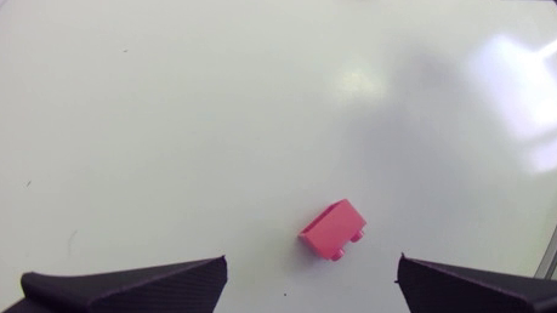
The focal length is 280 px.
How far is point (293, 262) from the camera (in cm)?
17.4
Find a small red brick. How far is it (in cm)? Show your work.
Pixel: (334, 229)
Edges: (312, 251), (356, 210)
Span in the image = √((356 - 312)² + (251 - 210)²) = 60 px
Actual span ≈ 3.4 cm
Depth = focal length × actual span / span in the image = 280 × 3.4 / 60 = 15.9 cm
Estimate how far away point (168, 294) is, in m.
0.068
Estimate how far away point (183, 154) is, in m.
0.172
